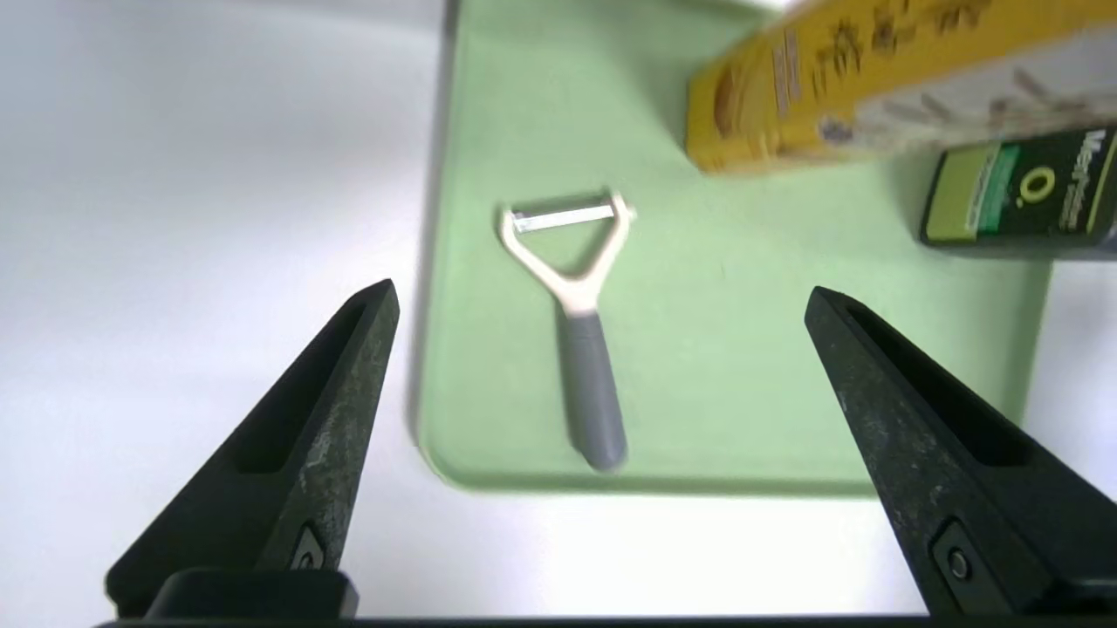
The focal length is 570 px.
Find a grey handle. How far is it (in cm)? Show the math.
Location: (587, 367)
Edges: (576, 316), (605, 471)
Span in pixels = √((605 − 576)² + (471 − 316)²) = 158 px
True span ≈ 8.3 cm
Distance from the camera = focal length × true span ÷ span in pixels = 570 × 8.3 ÷ 158 = 29.9 cm
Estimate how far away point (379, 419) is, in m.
0.28
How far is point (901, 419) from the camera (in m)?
0.09
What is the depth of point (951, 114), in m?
0.16
